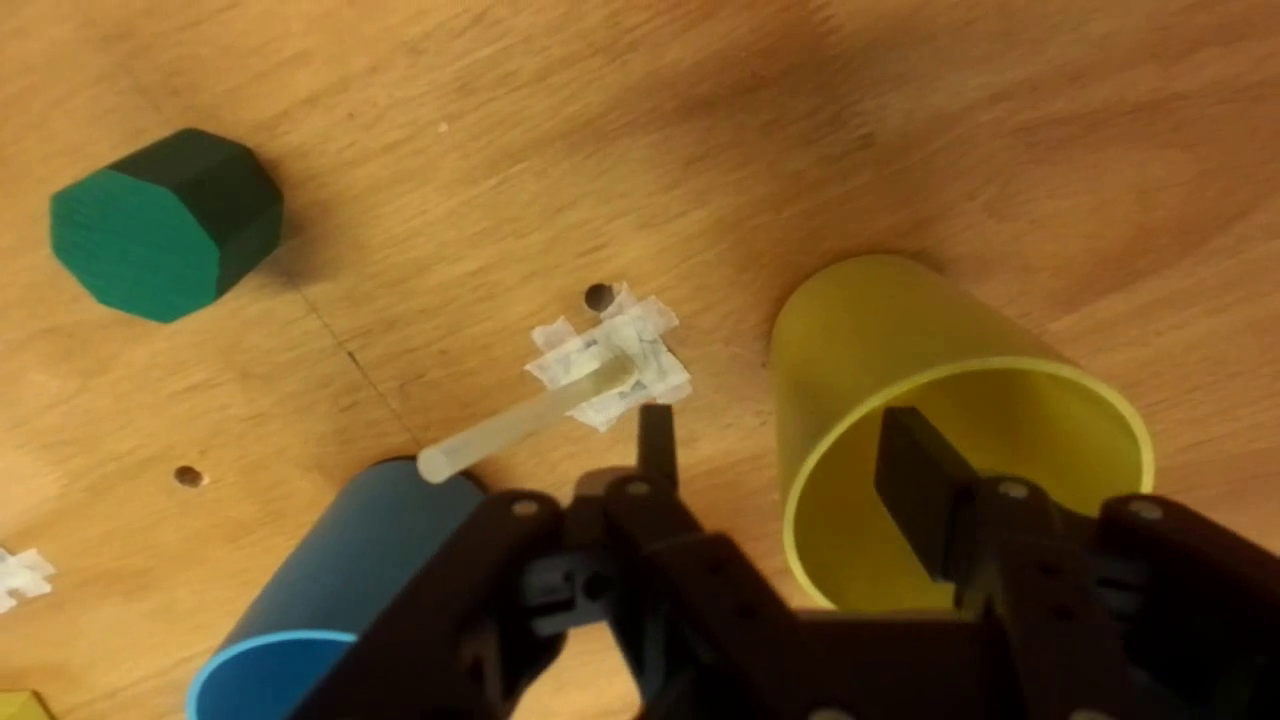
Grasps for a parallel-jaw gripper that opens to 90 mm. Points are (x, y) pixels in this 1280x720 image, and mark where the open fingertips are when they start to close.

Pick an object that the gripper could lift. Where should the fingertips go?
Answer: [[468, 475], [564, 347]]

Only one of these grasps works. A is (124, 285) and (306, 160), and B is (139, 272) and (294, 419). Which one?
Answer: A

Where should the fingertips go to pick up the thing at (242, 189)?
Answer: [[109, 110], [276, 299]]

